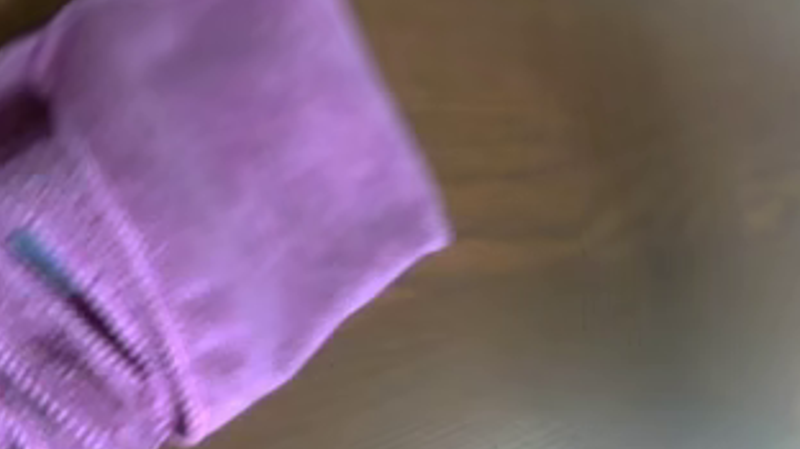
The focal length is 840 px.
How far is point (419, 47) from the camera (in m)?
0.359
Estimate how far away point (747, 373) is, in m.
0.629
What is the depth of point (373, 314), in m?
0.329
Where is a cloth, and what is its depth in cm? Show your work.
Position in the image: (167, 196)
Edges: (57, 16), (266, 393)
Apparent size = √((266 − 57)² + (393 − 16)²) = 431 px
Physical size ≈ 11.2 cm
Distance from the camera = focal length × physical size / apparent size = 840 × 11.2 / 431 = 21.8 cm
